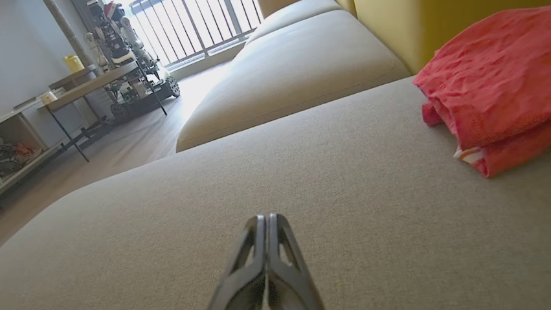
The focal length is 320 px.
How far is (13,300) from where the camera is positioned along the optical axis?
1.067 ft

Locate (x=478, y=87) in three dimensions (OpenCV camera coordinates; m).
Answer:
(0.165, -0.054, 0.274)

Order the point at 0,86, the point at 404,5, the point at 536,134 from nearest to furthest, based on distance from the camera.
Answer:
the point at 536,134 → the point at 404,5 → the point at 0,86

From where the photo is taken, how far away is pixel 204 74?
363.2cm

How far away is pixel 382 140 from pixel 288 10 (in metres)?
2.23

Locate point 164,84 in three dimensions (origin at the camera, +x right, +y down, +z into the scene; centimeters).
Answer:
(-106.1, -66.4, 309.8)

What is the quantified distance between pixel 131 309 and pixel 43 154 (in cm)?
271.5

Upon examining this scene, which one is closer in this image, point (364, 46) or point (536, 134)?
point (536, 134)

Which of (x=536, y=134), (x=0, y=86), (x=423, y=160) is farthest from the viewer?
(x=0, y=86)

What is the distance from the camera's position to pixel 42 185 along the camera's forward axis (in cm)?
222.7

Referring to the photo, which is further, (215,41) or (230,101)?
(215,41)

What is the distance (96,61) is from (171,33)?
3.334ft

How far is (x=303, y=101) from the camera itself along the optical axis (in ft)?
2.30

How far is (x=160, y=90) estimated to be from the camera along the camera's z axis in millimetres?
3084

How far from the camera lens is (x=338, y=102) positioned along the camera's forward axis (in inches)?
18.86

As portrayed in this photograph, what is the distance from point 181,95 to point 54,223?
110.89 inches

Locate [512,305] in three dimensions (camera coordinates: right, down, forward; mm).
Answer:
(127, 80, 165)

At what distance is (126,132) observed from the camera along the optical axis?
2687mm

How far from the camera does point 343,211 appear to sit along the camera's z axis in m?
0.26

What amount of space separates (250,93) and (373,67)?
27.5 cm

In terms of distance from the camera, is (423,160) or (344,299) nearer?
(344,299)

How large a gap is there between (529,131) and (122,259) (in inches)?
14.51

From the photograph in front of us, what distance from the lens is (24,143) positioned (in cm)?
238.5
